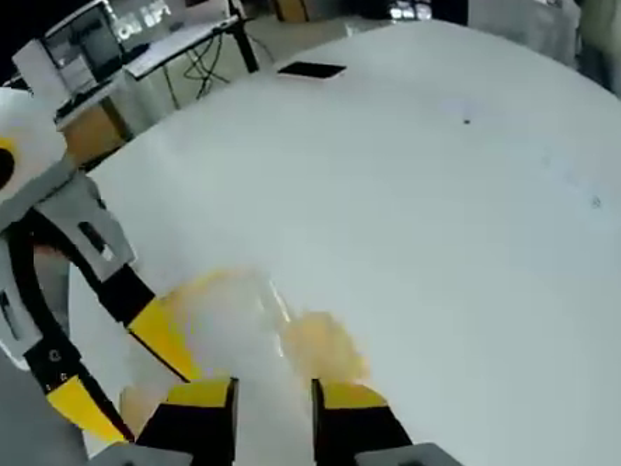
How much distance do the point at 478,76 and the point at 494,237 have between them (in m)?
0.405

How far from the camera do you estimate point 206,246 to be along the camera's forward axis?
0.978 feet

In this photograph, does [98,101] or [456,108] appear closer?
[456,108]

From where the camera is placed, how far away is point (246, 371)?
208 millimetres

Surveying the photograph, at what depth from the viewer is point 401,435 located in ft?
0.219

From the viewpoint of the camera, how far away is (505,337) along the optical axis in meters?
0.184

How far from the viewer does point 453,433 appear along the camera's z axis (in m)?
0.151

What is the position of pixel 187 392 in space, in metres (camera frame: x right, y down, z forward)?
(-0.041, 0.056, 0.086)

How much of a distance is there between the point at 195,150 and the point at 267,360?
1.173 feet

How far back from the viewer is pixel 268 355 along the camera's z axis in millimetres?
213

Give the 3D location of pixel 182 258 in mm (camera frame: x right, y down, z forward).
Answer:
(-135, 27, 293)

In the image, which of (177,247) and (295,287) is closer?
(295,287)

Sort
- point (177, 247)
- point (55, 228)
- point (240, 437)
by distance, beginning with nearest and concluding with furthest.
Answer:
point (55, 228), point (240, 437), point (177, 247)

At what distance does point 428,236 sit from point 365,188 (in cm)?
8.7

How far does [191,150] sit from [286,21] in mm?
5060

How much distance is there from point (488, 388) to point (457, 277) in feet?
0.309

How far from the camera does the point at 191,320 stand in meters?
0.244

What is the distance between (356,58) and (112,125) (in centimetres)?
166.4

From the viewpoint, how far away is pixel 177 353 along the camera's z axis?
116 mm

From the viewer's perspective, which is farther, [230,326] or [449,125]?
[449,125]

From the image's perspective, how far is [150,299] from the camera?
117 mm

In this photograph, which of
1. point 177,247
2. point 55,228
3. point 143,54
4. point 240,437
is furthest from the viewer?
point 143,54

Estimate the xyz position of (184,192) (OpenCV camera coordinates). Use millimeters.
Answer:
(-167, -55, 370)
